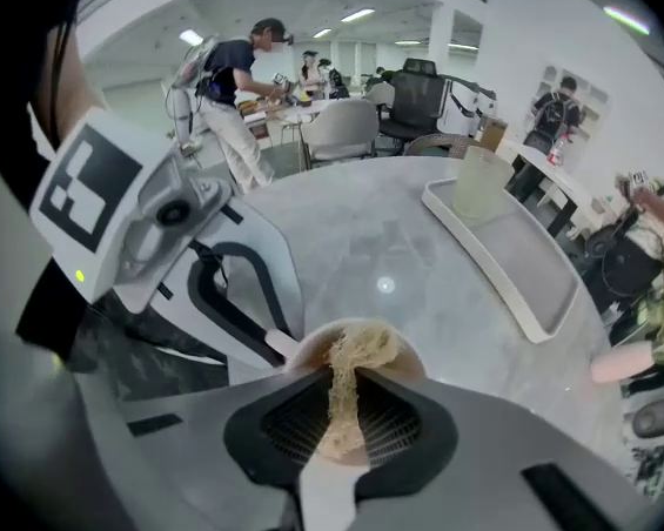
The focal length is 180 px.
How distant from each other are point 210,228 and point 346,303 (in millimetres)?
155

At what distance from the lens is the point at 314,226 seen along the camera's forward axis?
0.276m

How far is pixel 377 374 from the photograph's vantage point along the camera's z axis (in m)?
0.089

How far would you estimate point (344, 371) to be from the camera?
0.097 meters

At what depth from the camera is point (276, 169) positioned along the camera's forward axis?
1.709 metres

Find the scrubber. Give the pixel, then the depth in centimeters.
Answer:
[351,364], 9.8 centimeters

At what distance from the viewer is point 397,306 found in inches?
7.71

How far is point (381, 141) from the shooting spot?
169.6 centimetres

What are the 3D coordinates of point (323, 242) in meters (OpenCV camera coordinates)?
(-0.012, -0.033, 0.256)

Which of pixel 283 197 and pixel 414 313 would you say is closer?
pixel 414 313

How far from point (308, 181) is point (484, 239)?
1.130ft

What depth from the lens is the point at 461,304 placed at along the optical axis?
0.615 feet

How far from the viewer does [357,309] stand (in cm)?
19.8

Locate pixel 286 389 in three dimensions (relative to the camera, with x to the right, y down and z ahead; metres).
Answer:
(-0.021, 0.055, 0.068)

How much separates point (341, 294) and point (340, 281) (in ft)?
0.058

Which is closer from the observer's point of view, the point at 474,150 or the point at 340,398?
the point at 340,398

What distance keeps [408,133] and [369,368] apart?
188.7cm

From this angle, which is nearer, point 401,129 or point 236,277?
point 236,277
